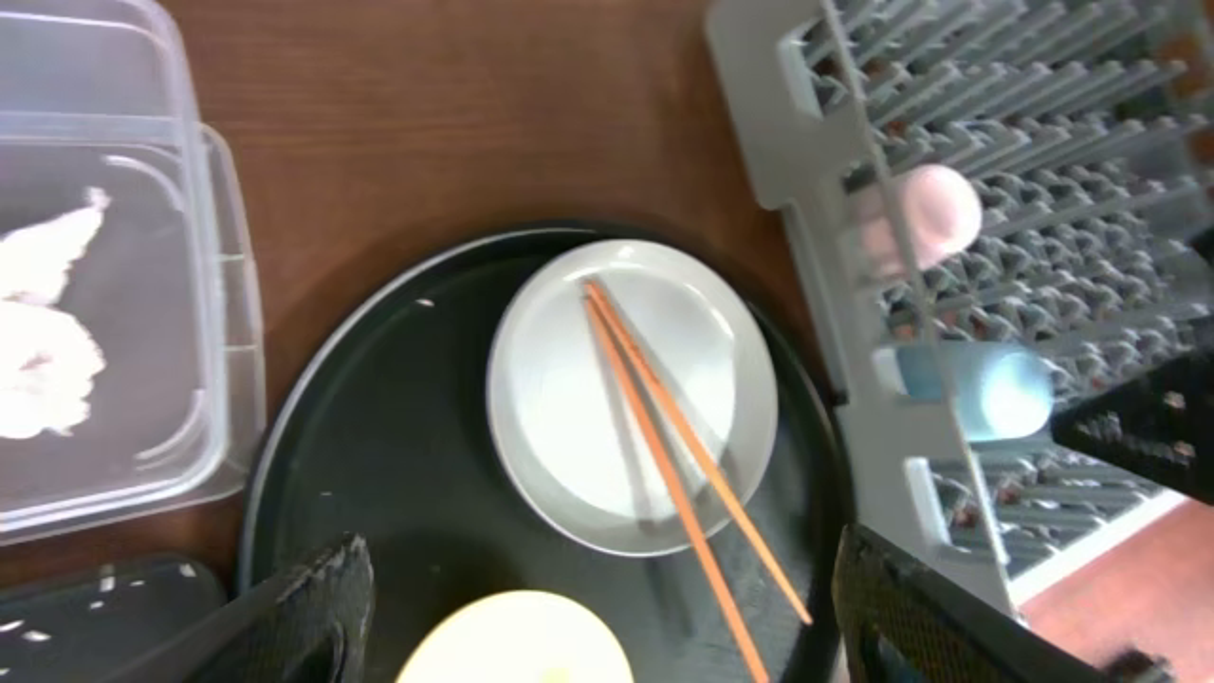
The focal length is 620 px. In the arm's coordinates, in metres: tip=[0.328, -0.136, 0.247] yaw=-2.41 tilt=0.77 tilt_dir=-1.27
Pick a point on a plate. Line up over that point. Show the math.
Plate: pixel (562, 420)
Going straight down, the gripper lands at: (421, 505)
Offset right in the picture ≈ 0.075 m
Offset up in the picture ≈ 0.049 m
Picture right, in the arm's axes = (cos(yaw), sin(yaw)) = (cos(-2.41), sin(-2.41)) = (-0.744, -0.668)
Picture up, in the arm's axes = (-sin(yaw), cos(yaw)) = (0.668, -0.744)
Move = offset right × picture right + offset up × picture up = 0.075 × (-0.744, -0.668) + 0.049 × (0.668, -0.744) = (-0.023, -0.087) m
Goal = tip + move = (0.328, -0.136) + (-0.023, -0.087) = (0.305, -0.223) m
Length of the move = √((-0.023)² + (-0.087)²) = 0.090 m
Lined up before moving (within 0.02 m)? 0.090 ≥ 0.02, so no
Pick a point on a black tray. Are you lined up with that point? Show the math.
Black tray: pixel (382, 471)
Going straight down, the gripper lands at: (421, 505)
Offset right in the picture ≈ -0.022 m
Offset up in the picture ≈ 0.018 m
Picture right, in the arm's axes = (cos(yaw), sin(yaw)) = (cos(-2.41), sin(-2.41)) = (-0.744, -0.668)
Picture up, in the arm's axes = (-sin(yaw), cos(yaw)) = (0.668, -0.744)
Move = offset right × picture right + offset up × picture up = -0.022 × (-0.744, -0.668) + 0.018 × (0.668, -0.744) = (0.028, 0.001) m
Goal = tip + move = (0.328, -0.136) + (0.028, 0.001) = (0.356, -0.135) m
Length of the move = √(0.028² + 0.001²) = 0.028 m
Lined up (within 0.02 m)? 0.028 ≥ 0.02, so no
